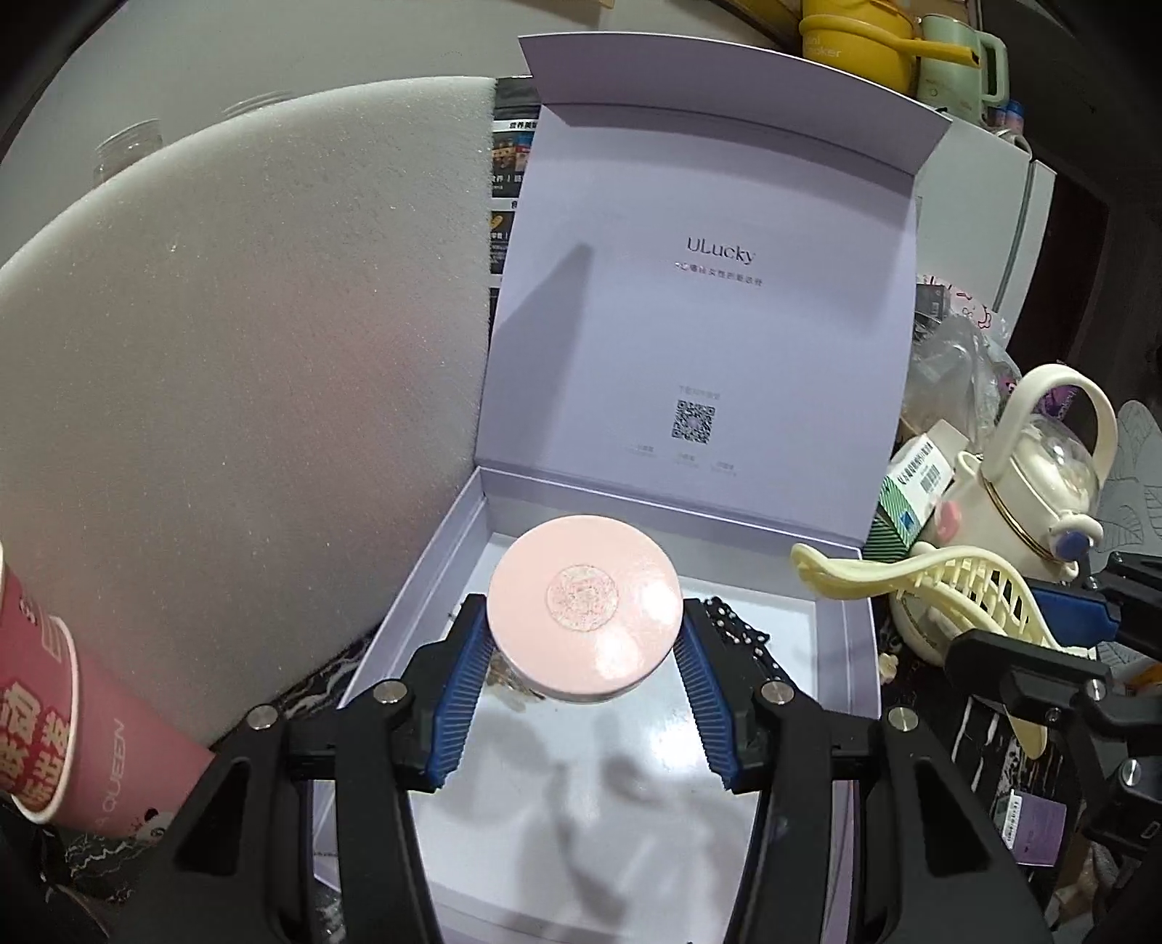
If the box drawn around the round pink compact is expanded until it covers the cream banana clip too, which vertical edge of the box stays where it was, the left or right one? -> left
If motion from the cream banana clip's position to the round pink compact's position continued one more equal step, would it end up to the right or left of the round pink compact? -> left
